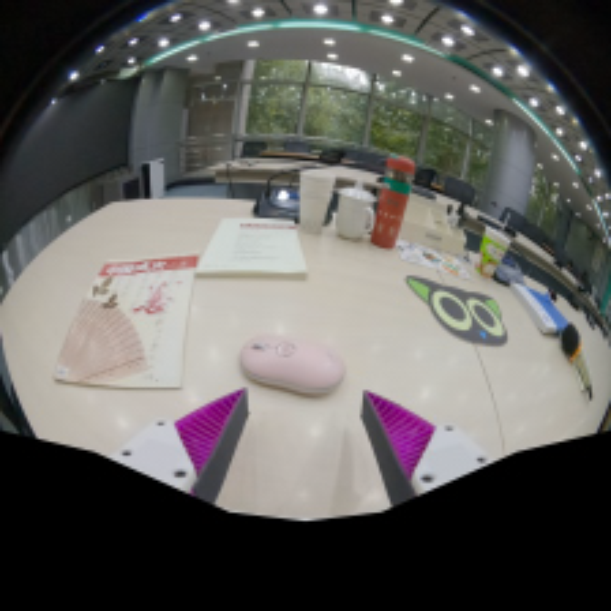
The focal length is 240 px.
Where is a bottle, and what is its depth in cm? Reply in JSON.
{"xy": [399, 170], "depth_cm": 42.3}
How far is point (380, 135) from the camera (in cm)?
380.8
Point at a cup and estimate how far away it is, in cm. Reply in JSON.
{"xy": [315, 189], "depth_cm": 46.7}
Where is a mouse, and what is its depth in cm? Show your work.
Position in the image: (298, 366)
Edges: (240, 355), (342, 373)
Size in pixels = √((342 - 240)² + (373 - 355)²) = 104 px
Actual size ≈ 10.1 cm
Depth = focal length × actual size / size in pixels = 240 × 10.1 / 104 = 23.3 cm
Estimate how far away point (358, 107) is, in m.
3.45
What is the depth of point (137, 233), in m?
0.47
